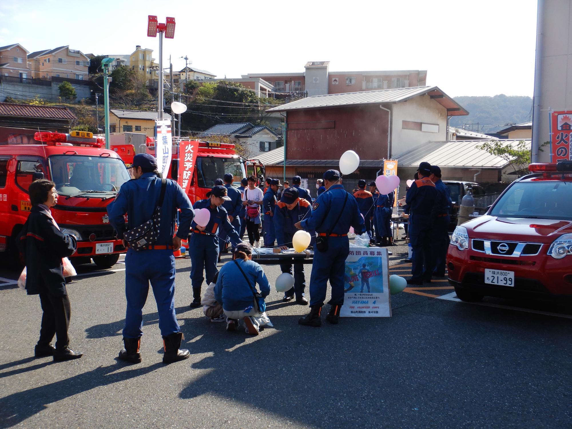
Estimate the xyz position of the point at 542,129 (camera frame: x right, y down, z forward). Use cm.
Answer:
(649, -214, 1148)

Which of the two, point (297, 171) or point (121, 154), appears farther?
point (297, 171)

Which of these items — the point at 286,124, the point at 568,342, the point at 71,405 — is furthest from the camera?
the point at 286,124

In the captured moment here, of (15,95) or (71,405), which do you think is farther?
(15,95)

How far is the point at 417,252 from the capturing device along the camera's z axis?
7617mm

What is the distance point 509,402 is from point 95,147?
8.86 metres

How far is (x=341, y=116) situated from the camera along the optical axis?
27.1 m

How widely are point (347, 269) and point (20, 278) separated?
148 inches

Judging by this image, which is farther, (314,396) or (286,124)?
(286,124)

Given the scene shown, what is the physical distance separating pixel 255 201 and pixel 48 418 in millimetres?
8854

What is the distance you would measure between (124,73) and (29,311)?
4806 cm

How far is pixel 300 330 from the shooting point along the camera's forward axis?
5.41 meters

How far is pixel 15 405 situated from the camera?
3.51 metres

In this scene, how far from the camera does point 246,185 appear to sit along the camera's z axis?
12656mm

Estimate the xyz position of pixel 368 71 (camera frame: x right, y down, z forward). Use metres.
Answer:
(9.61, -16.65, 52.94)

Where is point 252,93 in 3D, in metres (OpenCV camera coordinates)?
(-3.52, -12.90, 48.25)

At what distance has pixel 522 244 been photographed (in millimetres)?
5383

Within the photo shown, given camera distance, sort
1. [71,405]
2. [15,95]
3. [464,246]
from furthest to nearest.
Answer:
[15,95] > [464,246] > [71,405]

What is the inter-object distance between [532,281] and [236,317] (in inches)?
134

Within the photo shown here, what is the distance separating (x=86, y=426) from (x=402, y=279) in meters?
4.50

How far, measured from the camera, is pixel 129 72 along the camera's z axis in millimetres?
49500

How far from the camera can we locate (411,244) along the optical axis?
804cm

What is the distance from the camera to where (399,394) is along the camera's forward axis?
3.70m
